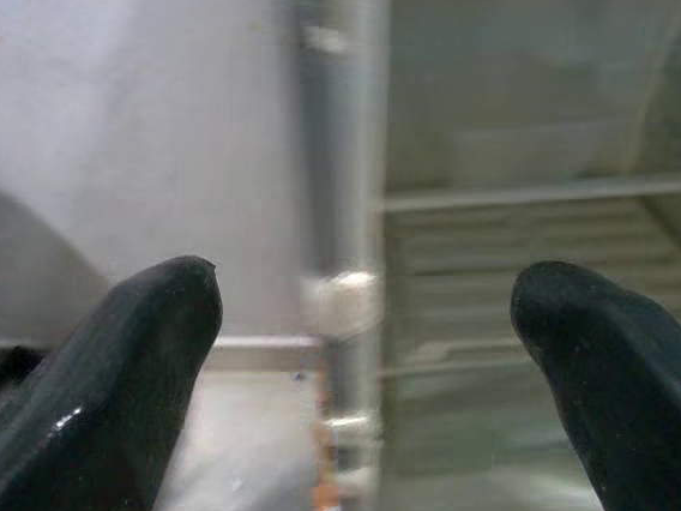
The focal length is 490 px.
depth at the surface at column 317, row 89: 18.3 cm.
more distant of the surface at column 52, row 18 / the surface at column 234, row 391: The surface at column 234, row 391.
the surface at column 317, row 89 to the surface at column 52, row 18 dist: 57.4 cm.
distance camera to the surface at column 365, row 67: 18.4 cm.
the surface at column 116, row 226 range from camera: 79.6 cm.
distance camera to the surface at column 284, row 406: 92.6 cm.
